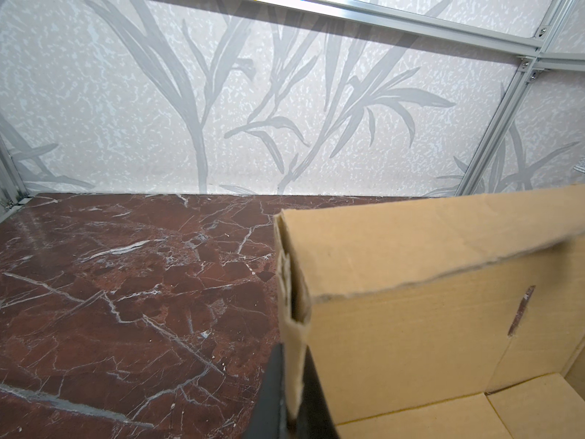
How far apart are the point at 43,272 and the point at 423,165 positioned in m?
0.887

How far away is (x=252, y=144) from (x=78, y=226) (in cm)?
38.6

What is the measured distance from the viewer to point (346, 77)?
0.576 metres

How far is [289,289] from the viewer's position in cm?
6.6

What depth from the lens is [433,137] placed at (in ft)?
2.309

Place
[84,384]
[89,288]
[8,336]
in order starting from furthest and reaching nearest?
[89,288], [8,336], [84,384]

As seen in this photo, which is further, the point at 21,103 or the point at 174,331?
the point at 21,103

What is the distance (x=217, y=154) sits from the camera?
0.606 m

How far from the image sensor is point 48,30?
1.424 feet

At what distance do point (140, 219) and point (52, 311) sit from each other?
0.688 feet

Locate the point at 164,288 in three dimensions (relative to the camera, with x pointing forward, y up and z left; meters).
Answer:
(0.379, -0.098, 0.196)

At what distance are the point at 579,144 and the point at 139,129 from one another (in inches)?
38.77

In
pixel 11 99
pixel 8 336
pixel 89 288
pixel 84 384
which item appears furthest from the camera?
pixel 11 99

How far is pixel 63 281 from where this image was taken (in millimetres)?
369

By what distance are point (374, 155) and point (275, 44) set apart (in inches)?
14.38

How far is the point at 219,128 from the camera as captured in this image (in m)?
0.578

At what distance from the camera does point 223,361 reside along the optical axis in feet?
1.000

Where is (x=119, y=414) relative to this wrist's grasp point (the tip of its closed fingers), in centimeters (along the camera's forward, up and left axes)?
(15.8, -13.5, 17.7)

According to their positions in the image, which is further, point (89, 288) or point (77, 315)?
point (89, 288)

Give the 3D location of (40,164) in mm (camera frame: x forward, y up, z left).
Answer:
(540, 112, 551)

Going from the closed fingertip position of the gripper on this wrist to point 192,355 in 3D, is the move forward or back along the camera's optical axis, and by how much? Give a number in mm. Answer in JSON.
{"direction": "forward", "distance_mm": 212}

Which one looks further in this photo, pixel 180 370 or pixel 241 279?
pixel 241 279

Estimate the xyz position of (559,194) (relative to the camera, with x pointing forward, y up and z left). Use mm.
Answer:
(114, 11, -124)

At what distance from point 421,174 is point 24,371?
891mm

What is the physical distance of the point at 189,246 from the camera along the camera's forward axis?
459 mm

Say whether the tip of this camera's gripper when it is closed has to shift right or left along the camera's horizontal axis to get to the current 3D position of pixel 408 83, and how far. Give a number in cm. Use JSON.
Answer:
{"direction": "right", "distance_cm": 28.9}

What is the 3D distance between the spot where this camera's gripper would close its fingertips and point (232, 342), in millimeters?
264
